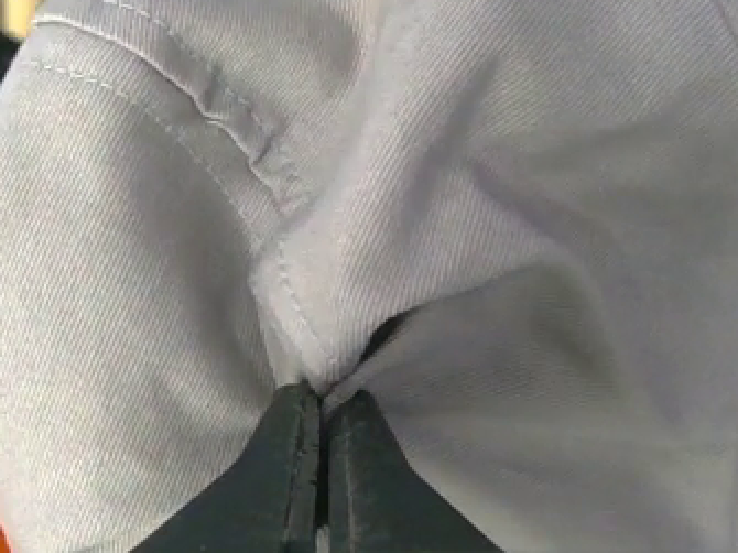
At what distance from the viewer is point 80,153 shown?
136mm

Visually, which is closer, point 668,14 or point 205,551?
point 205,551

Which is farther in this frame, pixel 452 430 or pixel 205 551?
pixel 452 430

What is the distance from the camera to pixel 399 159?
0.133 meters

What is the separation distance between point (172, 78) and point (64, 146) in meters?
0.018

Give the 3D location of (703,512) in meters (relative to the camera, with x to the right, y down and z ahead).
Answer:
(0.055, 0.039, 0.158)

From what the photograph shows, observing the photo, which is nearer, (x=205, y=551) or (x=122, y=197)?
(x=205, y=551)

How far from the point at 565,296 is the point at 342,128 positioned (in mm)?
42

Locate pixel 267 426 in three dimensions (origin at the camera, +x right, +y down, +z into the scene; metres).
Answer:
(-0.013, 0.020, 0.123)

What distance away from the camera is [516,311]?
5.59 inches

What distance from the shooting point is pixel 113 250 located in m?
0.136

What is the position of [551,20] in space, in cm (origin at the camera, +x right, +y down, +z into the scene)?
(2.6, -3.6, 13.6)

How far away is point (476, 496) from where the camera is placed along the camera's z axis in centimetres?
14.2

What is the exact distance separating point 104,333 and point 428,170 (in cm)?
5.2

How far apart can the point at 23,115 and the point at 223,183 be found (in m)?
0.030

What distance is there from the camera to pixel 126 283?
137 mm

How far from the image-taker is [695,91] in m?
0.141

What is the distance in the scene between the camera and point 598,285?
147 millimetres

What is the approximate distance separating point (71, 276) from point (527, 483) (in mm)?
75

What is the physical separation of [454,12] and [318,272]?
0.041 m

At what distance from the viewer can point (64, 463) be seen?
0.455 ft
